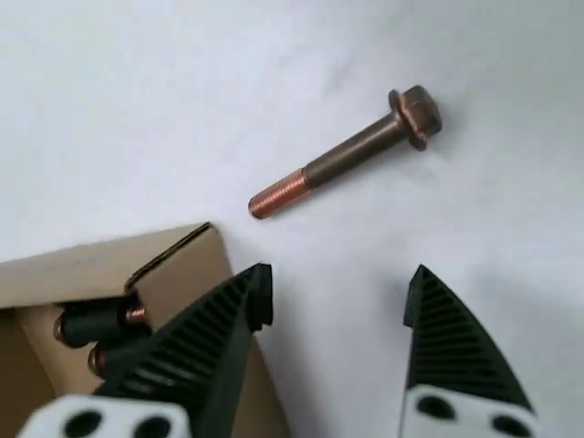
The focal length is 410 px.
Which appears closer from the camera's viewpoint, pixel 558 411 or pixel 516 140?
pixel 516 140

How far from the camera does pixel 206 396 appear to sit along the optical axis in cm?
8.1

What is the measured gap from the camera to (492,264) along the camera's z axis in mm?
150

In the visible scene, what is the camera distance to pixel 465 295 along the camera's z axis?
157 millimetres

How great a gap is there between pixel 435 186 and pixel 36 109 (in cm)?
18.7

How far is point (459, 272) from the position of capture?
6.11 inches

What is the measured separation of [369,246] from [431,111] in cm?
5.8

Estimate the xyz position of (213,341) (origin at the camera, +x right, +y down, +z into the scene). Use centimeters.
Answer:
(-1.9, 2.9, 9.8)

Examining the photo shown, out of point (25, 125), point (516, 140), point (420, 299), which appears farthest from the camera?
point (25, 125)

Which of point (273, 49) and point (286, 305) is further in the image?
point (286, 305)

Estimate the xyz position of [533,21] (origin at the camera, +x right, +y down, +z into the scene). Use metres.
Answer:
(0.073, -0.060, 0.125)

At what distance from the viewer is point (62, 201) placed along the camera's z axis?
21.2cm

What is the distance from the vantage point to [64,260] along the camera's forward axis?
19.4cm

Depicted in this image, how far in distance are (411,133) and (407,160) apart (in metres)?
0.020

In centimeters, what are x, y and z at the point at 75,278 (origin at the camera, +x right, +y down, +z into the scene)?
(-8.1, 2.2, 15.5)

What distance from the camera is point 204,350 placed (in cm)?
9.5

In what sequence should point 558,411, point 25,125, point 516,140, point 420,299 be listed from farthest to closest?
1. point 25,125
2. point 558,411
3. point 516,140
4. point 420,299

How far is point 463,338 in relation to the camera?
9.5 centimetres

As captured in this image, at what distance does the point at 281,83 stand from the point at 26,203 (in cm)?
15.9

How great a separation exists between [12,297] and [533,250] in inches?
7.53

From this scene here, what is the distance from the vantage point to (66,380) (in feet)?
0.828

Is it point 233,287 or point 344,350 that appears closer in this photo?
point 233,287

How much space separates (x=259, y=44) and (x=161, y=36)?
0.043m
